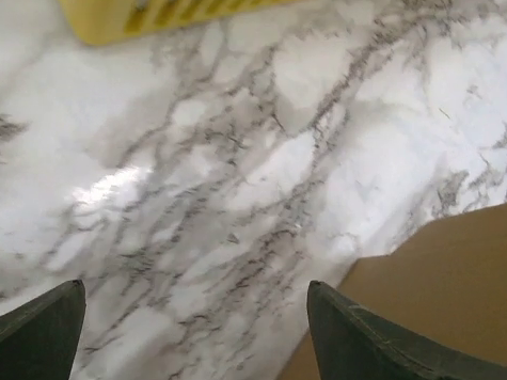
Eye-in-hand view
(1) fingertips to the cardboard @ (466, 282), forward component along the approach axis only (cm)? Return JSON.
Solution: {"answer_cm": 1.8}
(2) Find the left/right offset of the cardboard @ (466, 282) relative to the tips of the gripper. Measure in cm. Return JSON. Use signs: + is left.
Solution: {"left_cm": -11.5}
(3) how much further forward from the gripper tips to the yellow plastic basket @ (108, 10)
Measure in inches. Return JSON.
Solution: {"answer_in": 3.5}
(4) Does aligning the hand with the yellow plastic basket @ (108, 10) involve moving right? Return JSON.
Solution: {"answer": false}
